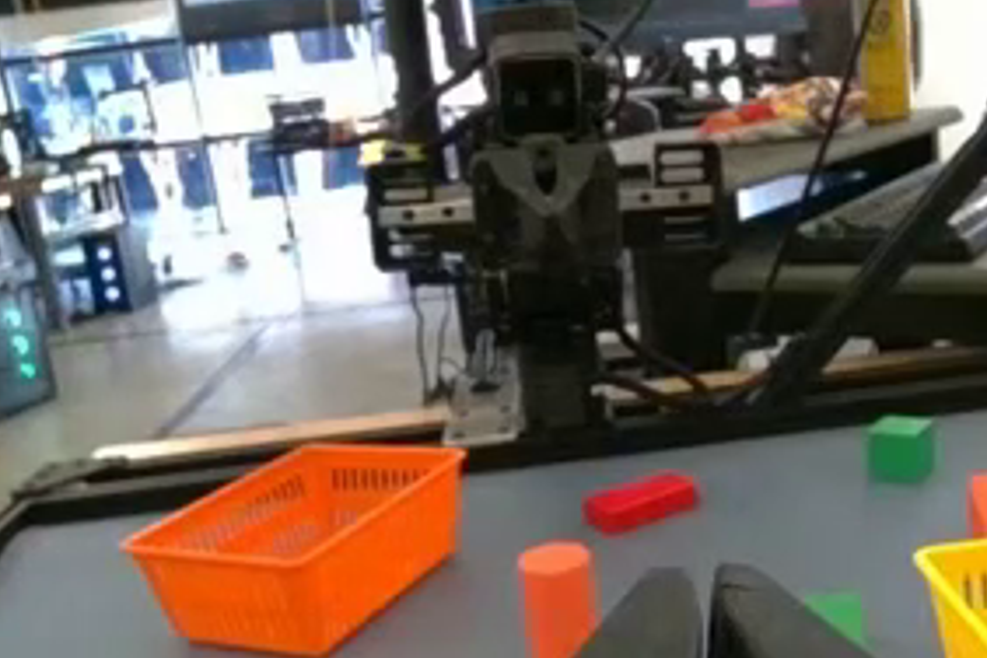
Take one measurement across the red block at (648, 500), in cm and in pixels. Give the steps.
True span ≈ 6.4 cm
Edges: (591, 519), (694, 485)
Span in pixels = √((694 − 591)² + (519 − 485)²) = 108 px
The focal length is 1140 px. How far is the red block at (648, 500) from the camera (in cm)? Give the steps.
Distance = focal length × true span / span in pixels = 1140 × 6.4 / 108 = 67.6 cm
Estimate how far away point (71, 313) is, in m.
4.86
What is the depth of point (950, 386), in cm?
76.4
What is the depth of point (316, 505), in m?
0.66
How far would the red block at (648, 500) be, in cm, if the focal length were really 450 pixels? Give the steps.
Distance = focal length × true span / span in pixels = 450 × 6.4 / 108 = 26.7 cm
